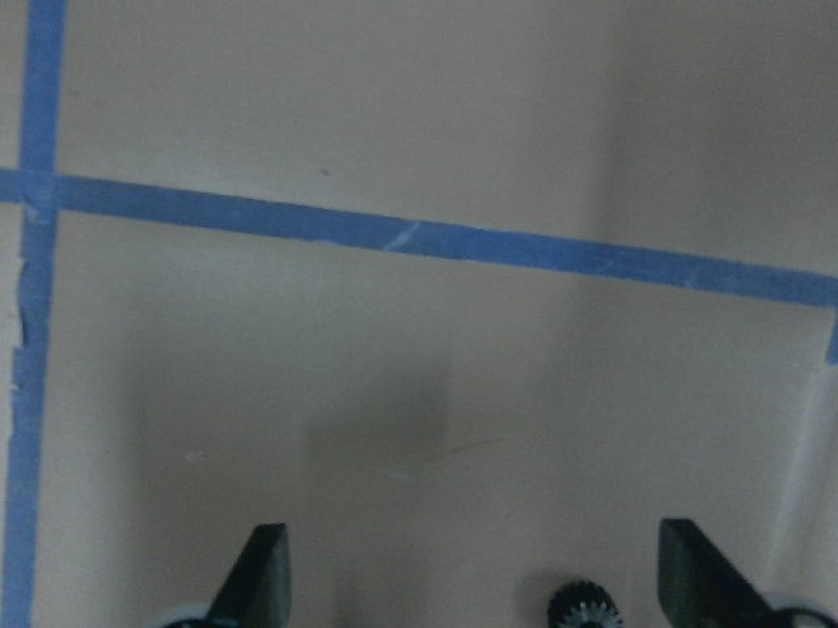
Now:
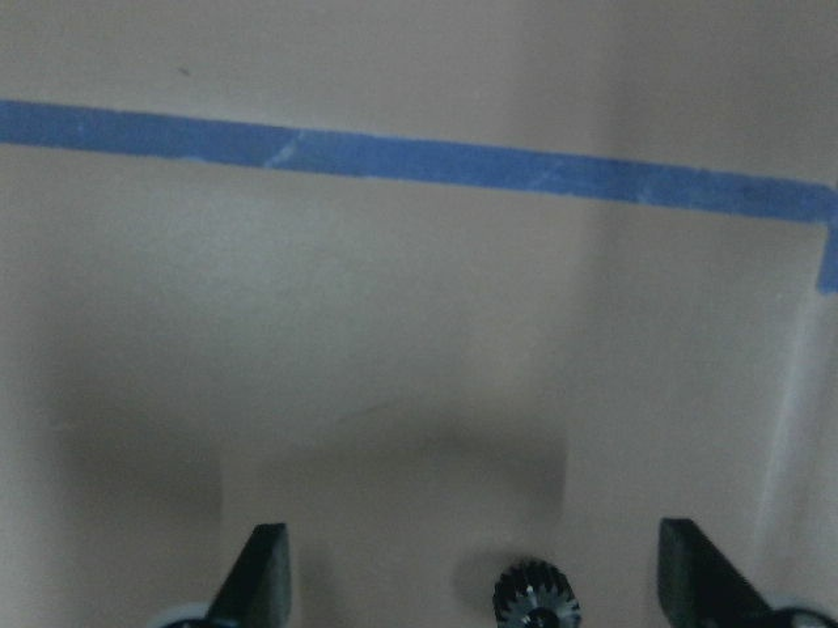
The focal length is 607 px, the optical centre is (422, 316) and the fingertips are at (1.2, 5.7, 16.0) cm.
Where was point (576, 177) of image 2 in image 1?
[635, 265]
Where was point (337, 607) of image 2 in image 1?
[414, 617]
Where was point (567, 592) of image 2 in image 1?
[613, 608]
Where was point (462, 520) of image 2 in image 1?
[525, 545]
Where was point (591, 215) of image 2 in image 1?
[645, 296]
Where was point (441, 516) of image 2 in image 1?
[508, 541]
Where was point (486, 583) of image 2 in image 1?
[542, 599]
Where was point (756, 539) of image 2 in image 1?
[770, 567]
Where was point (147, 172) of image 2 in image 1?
[284, 249]
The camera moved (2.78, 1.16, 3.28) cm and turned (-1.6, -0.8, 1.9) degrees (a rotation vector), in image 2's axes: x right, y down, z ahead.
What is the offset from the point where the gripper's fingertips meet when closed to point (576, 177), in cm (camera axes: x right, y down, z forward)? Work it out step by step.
Match in image 1: (635, 265)
Lens distortion: small
With the camera's turn undone = (635, 265) rotated by (1.6, 0.8, -1.9) degrees = (643, 240)
Shift in x = 643 - 576 = 67 px
Pixels from centre = 643 - 422 = 221 px
Depth = (focal length * move right - pixels from centre * move ahead) / shift = (607 * 2.78 - 221 * 3.28) / 67 = (1687.46 - 724.88) / 67 = 962.58 / 67 = 14.4 cm
Right of the camera = (x - centre x) * depth / focal length = (576 - 422) * 14.4 / 607 = 3.7 cm
Down from the camera = (y - centre y) * depth / focal length = (177 - 316) * 14.4 / 607 = -3.3 cm
Offset = (right, down, depth) - fingertips = (3.7, -3.3, 14.4) - (1.2, 5.7, 16.0) = (2.5, -9.0, -1.6) cm
Would closing now pinch that exact spot? no
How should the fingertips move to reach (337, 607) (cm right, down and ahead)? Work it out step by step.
Match in image 1: (414, 617)
Lens distortion: small
With the camera's turn undone = (414, 617) rotated by (1.6, 0.8, -1.9) degrees = (432, 596)
Shift in x = 432 - 337 = 95 px
Pixels from centre = 432 - 422 = 10 px
Depth = (focal length * move right - pixels from centre * move ahead) / shift = (607 * 2.78 - 10 * 3.28) / 95 = (1687.46 - 32.8) / 95 = 1654.66 / 95 = 17.4 cm
Right of the camera = (x - centre x) * depth / focal length = (337 - 422) * 17.4 / 607 = -2.4 cm
Down from the camera = (y - centre y) * depth / focal length = (607 - 316) * 17.4 / 607 = 8.3 cm
Offset = (right, down, depth) - fingertips = (-2.4, 8.3, 17.4) - (1.2, 5.7, 16.0) = (-3.6, 2.6, 1.4) cm
Would closing now pinch that exact spot? no
